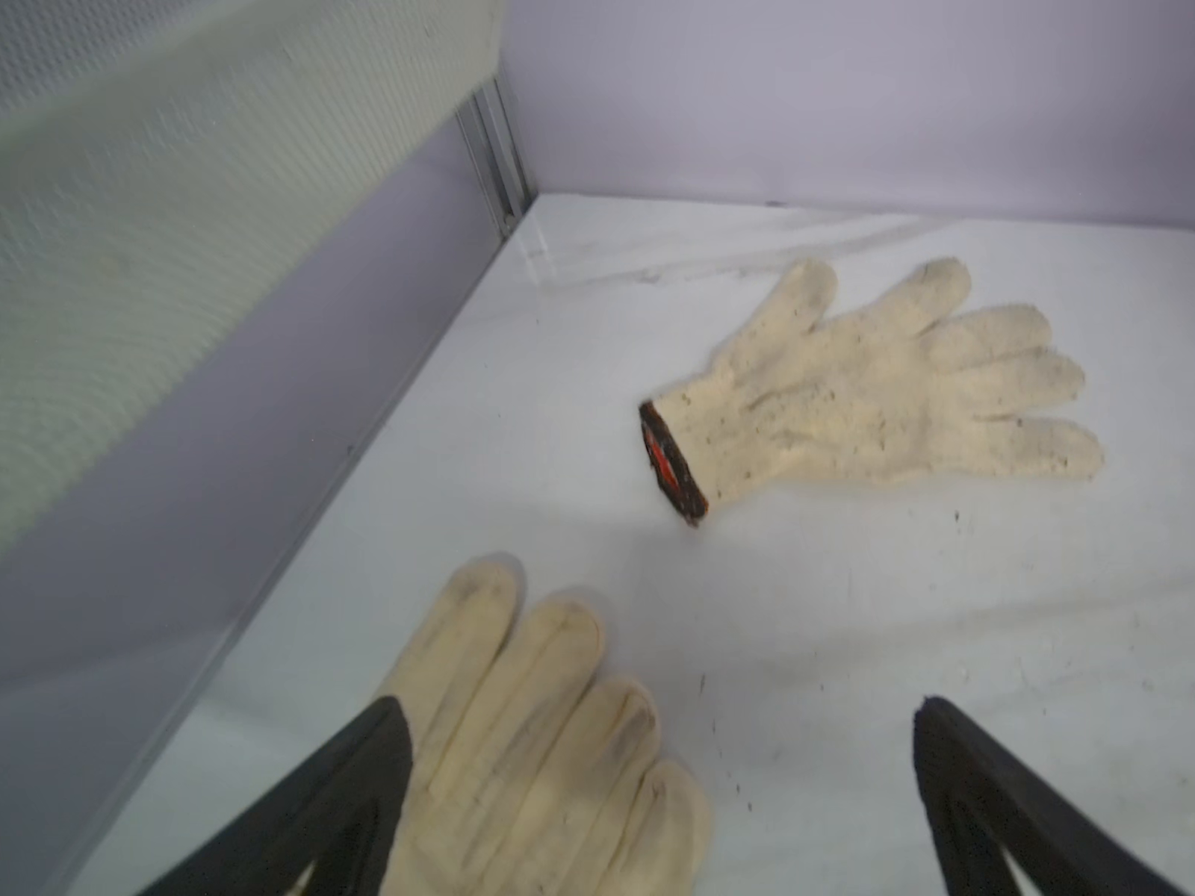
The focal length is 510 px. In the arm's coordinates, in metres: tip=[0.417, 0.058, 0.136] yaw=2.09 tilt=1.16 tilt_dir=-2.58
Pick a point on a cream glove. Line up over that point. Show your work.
Cream glove: at (536, 737)
Going straight down, the gripper lands at: (694, 797)
Gap right in the image ≈ -0.057 m
Gap up in the image ≈ 0.017 m
Image right, in the arm's axes = (cos(yaw), sin(yaw)) = (cos(2.09), sin(2.09)) = (-0.496, 0.868)
Image up, in the arm's axes = (-sin(yaw), cos(yaw)) = (-0.868, -0.496)
Move = gap right · image right + gap up · image up = -0.057 · (-0.496, 0.868) + 0.017 · (-0.868, -0.496) = (0.014, -0.058) m
New position = tip + move = (0.417, 0.058) + (0.014, -0.058) = (0.431, 0.000) m
Distance to move = √(0.014² + (-0.058)²) = 0.060 m
Already lined up (within 0.02 m)? 0.060 ≥ 0.02, so no
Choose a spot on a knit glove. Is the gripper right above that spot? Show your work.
Knit glove: at (878, 387)
Going straight down, the gripper lands at: (694, 797)
Gap right in the image ≈ 0.098 m
Gap up in the image ≈ 0.160 m
Image right, in the arm's axes = (cos(yaw), sin(yaw)) = (cos(2.09), sin(2.09)) = (-0.496, 0.868)
Image up, in the arm's axes = (-sin(yaw), cos(yaw)) = (-0.868, -0.496)
Move = gap right · image right + gap up · image up = 0.098 · (-0.496, 0.868) + 0.160 · (-0.868, -0.496) = (-0.187, 0.006) m
New position = tip + move = (0.417, 0.058) + (-0.187, 0.006) = (0.230, 0.064) m
Distance to move = √((-0.187)² + 0.006²) = 0.187 m
Lined up (within 0.02 m)? 0.187 ≥ 0.02, so no
